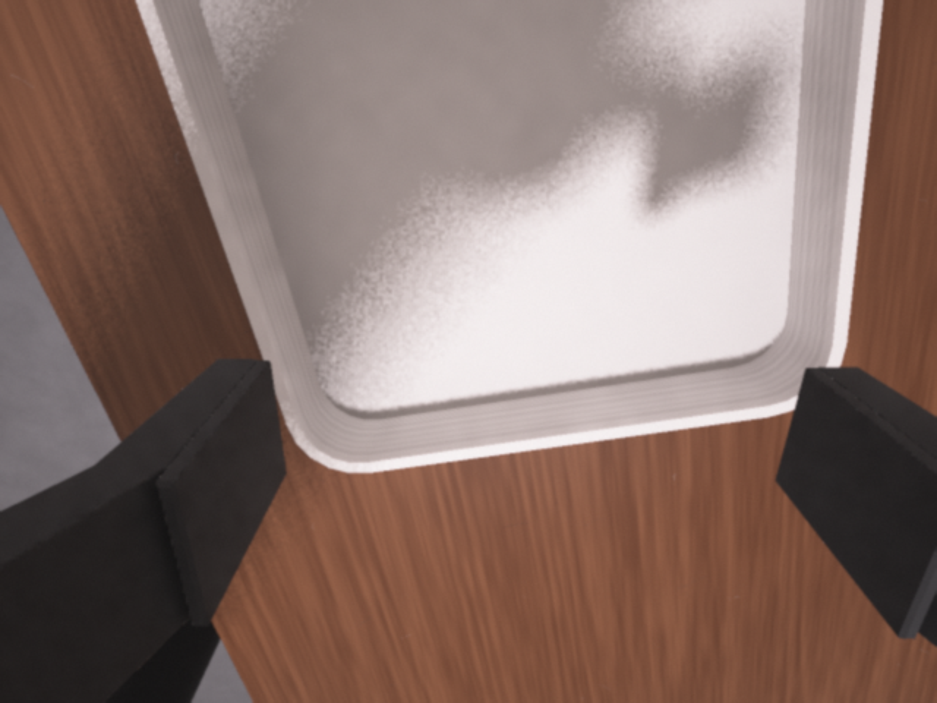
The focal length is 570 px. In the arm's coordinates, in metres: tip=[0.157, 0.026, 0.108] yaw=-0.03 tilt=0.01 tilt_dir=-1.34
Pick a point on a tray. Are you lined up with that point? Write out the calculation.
Tray: pixel (527, 208)
Where the gripper would land: (502, 248)
Gap right in the image ≈ 0.009 m
Gap up in the image ≈ 0.014 m
Image right, in the arm's axes = (cos(yaw), sin(yaw)) = (cos(-0.03), sin(-0.03)) = (1.000, -0.030)
Image up, in the arm's axes = (-sin(yaw), cos(yaw)) = (0.030, 1.000)
Move = gap right × image right + gap up × image up = 0.009 × (1.000, -0.030) + 0.014 × (0.030, 1.000) = (0.009, 0.014) m
Goal = tip + move = (0.157, 0.026) + (0.009, 0.014) = (0.166, 0.040) m
Distance to move = √(0.009² + 0.014²) = 0.017 m
Lined up (within 0.02 m)? 0.017 < 0.02, so yes
